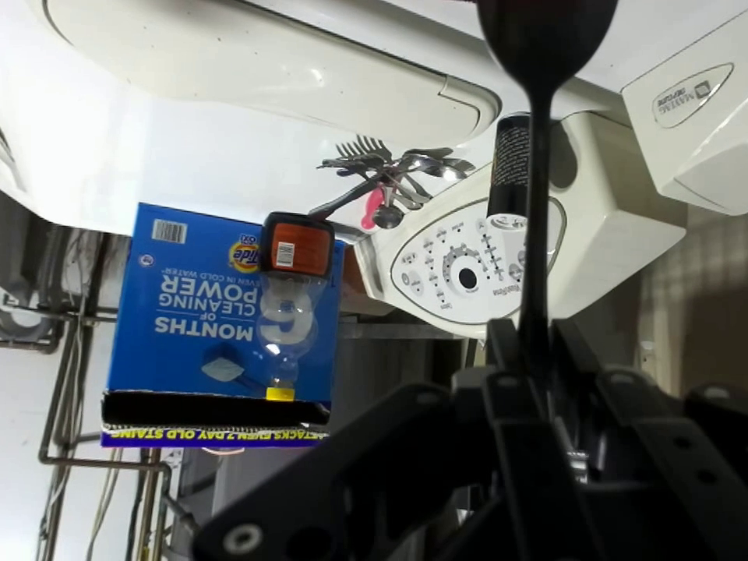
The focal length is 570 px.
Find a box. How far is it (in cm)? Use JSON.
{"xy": [192, 361], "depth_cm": 75.3}
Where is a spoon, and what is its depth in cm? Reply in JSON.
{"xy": [545, 36], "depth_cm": 16.5}
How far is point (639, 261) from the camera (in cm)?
52.8
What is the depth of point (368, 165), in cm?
59.5
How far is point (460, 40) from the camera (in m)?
0.40
